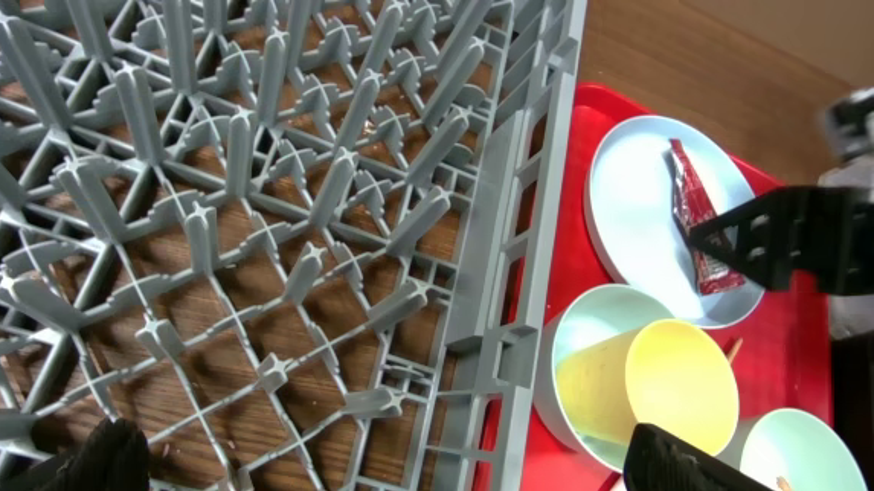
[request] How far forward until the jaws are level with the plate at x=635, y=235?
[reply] ~30.1cm
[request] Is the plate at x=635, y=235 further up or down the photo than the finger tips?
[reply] up
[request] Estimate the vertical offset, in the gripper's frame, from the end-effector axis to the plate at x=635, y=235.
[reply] down 7.4cm
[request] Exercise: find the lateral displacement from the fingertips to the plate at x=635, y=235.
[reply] right 20.0cm
